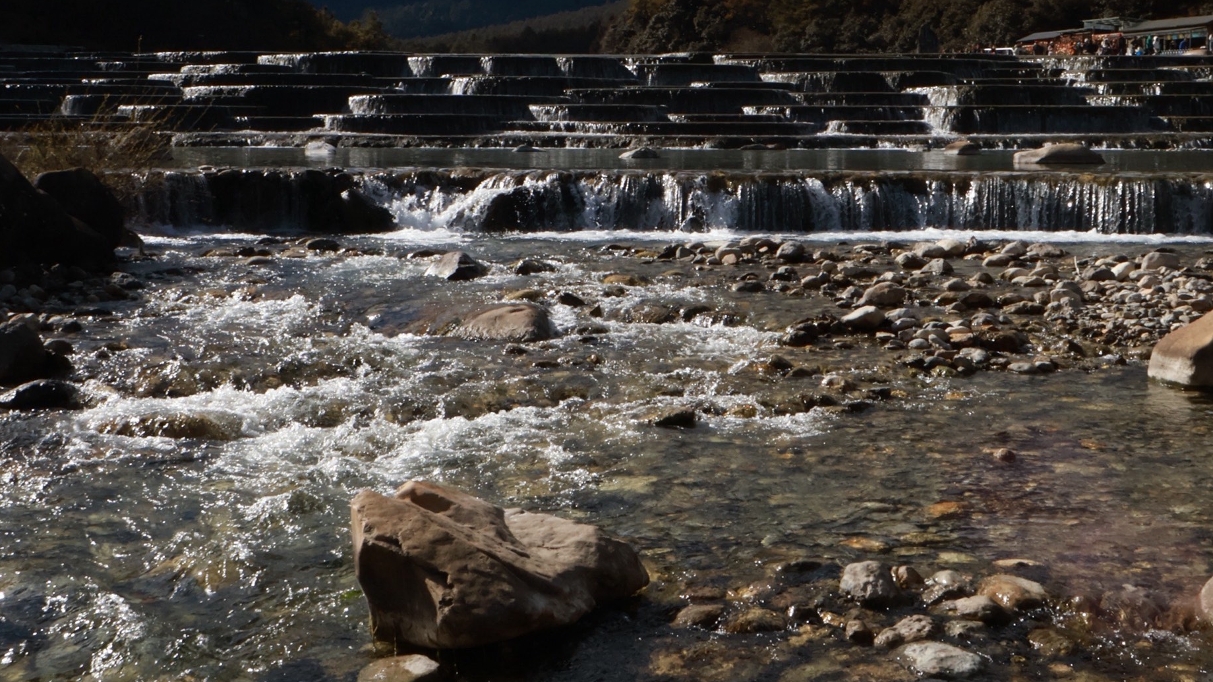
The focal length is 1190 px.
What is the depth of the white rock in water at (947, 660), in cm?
467.2
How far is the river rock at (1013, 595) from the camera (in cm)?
522.7
